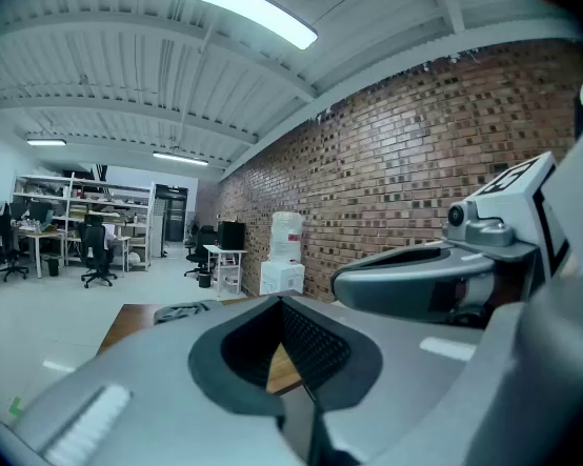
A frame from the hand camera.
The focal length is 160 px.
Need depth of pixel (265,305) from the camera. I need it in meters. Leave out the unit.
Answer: 0.096
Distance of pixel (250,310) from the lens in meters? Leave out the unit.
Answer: 0.087
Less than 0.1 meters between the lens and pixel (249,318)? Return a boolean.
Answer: True
